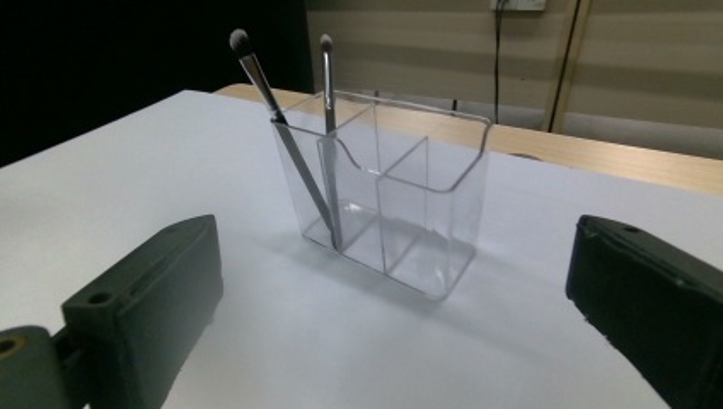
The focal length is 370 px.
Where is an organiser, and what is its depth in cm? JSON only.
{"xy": [398, 181], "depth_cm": 19.7}
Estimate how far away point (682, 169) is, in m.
0.35
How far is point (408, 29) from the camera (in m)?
1.46
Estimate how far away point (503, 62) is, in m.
1.36
